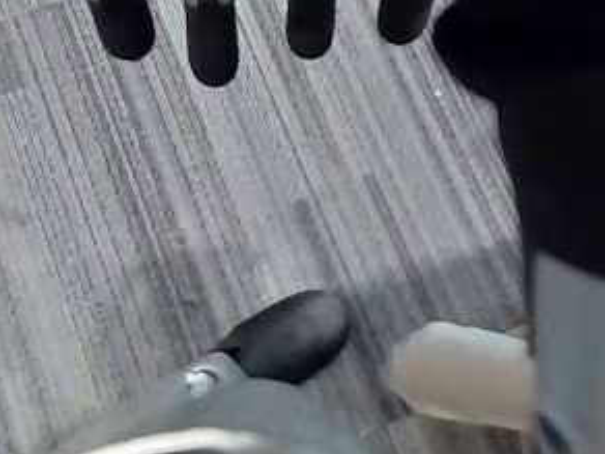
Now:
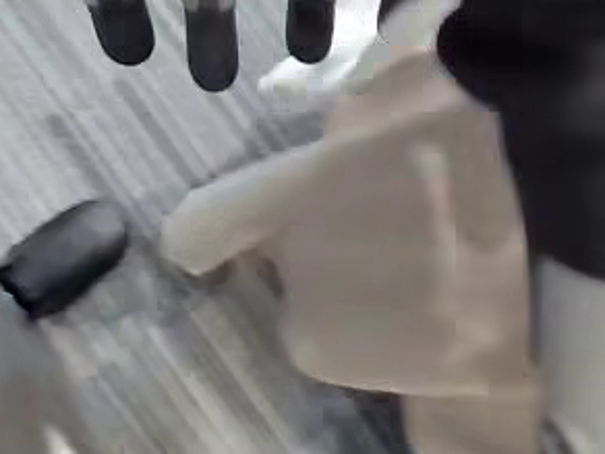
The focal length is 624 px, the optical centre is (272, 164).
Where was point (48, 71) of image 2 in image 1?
[311, 158]
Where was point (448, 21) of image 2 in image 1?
on the gripper
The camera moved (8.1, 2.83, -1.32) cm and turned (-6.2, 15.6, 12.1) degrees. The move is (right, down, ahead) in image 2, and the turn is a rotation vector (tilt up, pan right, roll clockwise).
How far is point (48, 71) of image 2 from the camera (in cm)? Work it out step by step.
Match in image 1: (311, 158)
Lens distortion: small
With the camera's turn undone = (311, 158) rotated by (6.2, -15.6, -12.1) degrees = (130, 99)
Disparity in x = 130 - 48 = 82 px
Pixels from centre = 130 - 272 = -142 px
Depth = (focal length * move right - pixels from centre * move ahead) / disparity = (624 * 8.1 - (-142) * (-1.32)) / 82 = (5054.4 - 187.44) / 82 = 4866.96 / 82 = 59.4 cm
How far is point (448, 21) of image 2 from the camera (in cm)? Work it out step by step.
Match in image 1: it moves with the camera, so can't triangulate
Depth by eye ~ 6.7 cm
